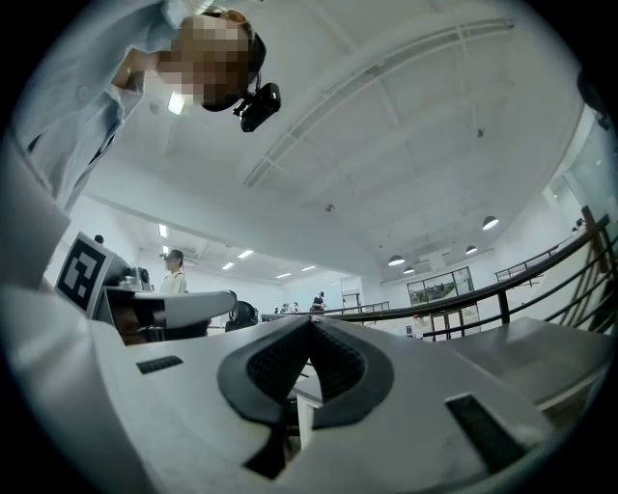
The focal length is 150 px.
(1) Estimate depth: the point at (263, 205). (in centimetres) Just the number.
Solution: 288
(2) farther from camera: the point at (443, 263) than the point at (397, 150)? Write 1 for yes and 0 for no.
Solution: 1
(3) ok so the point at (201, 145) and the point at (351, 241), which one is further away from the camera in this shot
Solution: point at (351, 241)
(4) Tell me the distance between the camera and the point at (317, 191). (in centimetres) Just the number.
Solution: 310
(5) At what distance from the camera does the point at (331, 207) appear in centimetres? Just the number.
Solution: 271
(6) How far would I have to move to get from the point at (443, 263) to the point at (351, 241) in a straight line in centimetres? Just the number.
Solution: 440
